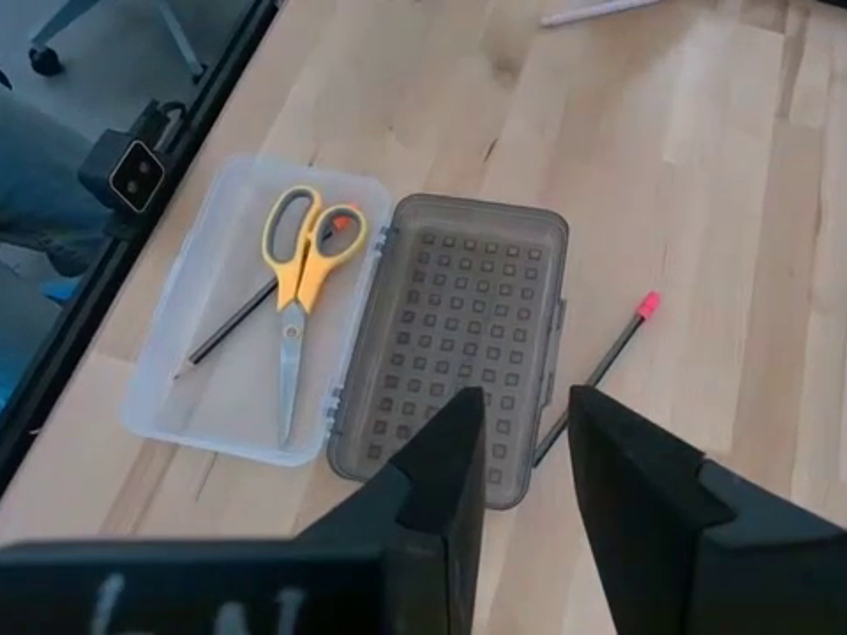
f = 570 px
Q1. Lateral offset direction of the scissors relative to the TCP: left or right?
A1. Left

Q2. If the gripper were to line up with the lid at (464, 311), would it shift left or right?
A2. Left

Q3. left or right for the dark pencil at (648, 306)
A3. Right

Q4. how far ahead of the gripper tips is the dark pencil at (648, 306) along its axis
In cm, please.
A4. ~32.9 cm

Q5. How much does the wrist need to advance for the fingertips to be even with the lid at (464, 311)? In cm, please.
A5. ~31.5 cm

